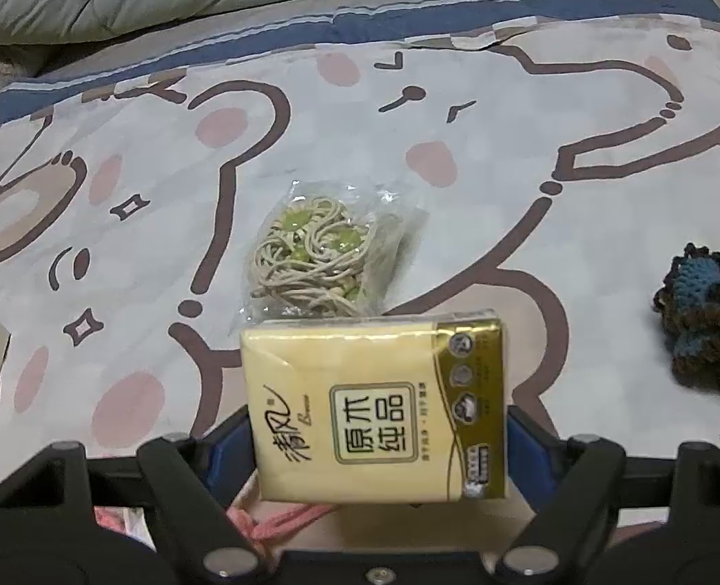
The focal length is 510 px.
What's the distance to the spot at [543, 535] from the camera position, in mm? 61
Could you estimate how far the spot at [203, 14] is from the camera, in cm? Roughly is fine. 54
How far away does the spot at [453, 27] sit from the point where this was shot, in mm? 406
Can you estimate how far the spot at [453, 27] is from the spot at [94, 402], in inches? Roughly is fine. 16
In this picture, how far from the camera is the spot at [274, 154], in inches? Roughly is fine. 14
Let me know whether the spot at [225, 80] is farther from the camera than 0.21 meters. yep
